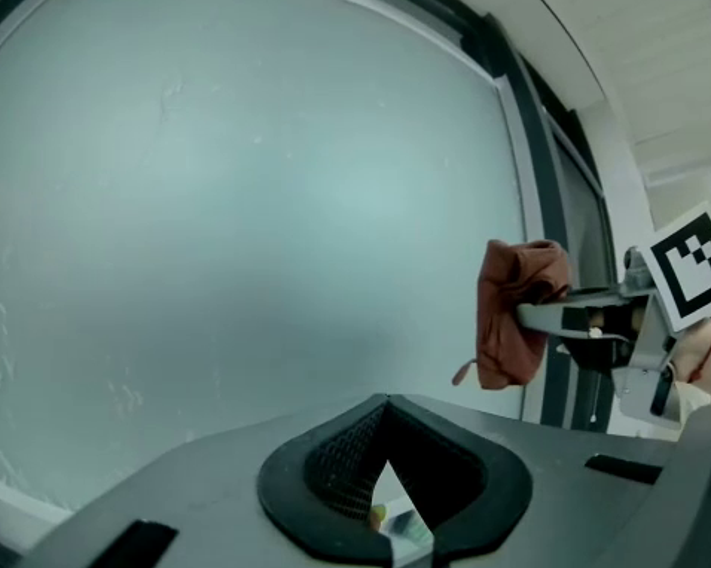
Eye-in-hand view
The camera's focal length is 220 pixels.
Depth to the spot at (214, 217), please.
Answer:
25.7 centimetres
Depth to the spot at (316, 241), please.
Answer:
30.3 centimetres
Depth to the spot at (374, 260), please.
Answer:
33.4 centimetres
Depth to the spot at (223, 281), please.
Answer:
25.7 centimetres
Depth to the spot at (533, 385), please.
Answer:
43.8 centimetres
